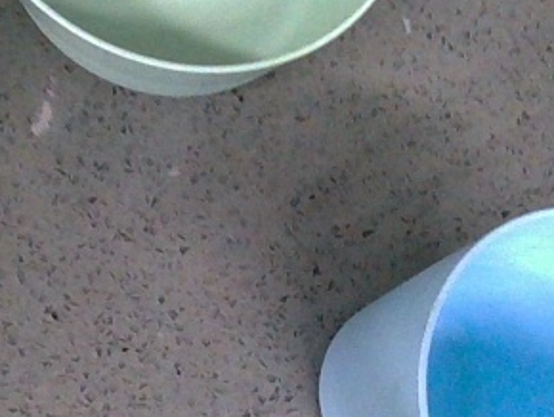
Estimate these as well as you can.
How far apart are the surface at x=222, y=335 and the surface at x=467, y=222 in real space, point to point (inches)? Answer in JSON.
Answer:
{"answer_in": 3.6}
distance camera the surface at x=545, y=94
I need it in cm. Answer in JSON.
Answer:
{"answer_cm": 28.3}
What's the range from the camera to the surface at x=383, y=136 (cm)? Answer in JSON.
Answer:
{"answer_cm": 25.7}
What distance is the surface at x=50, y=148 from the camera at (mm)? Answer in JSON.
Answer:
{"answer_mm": 220}
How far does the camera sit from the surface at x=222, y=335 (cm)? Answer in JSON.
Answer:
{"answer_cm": 22.1}
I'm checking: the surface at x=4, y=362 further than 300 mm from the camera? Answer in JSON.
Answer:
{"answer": false}
